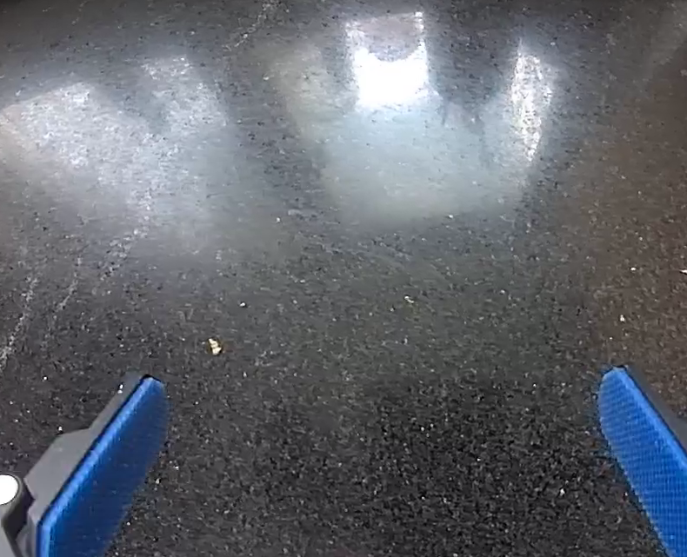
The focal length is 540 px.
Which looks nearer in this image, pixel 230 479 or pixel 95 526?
pixel 95 526

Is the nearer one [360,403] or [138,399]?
[138,399]

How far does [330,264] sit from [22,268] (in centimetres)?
14.3

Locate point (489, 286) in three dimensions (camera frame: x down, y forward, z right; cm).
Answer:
(0.3, 17.2, 4.8)

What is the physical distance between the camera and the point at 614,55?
0.185 metres

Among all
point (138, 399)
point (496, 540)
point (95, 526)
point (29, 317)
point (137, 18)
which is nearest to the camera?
point (95, 526)

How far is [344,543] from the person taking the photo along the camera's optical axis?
0.159 m

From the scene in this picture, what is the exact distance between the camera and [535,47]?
0.192 meters

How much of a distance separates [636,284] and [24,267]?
247 mm

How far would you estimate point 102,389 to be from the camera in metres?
0.188

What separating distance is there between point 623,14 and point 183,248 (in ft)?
0.689

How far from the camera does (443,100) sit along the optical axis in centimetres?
19.3

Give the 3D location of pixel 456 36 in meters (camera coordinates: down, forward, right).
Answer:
(-0.099, 0.200, 0.046)

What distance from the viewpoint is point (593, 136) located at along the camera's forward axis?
0.178 metres

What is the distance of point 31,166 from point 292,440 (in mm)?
180

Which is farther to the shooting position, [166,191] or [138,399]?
[166,191]

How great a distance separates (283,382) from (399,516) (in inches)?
2.29

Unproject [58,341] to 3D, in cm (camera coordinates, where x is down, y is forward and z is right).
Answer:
(2.8, 19.7, -11.7)

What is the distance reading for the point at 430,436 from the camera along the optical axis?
0.163 metres

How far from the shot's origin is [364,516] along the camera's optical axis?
0.160 m

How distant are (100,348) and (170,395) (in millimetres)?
37

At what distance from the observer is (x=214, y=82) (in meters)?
0.215

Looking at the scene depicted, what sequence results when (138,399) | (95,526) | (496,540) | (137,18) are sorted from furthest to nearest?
(137,18) → (496,540) → (138,399) → (95,526)
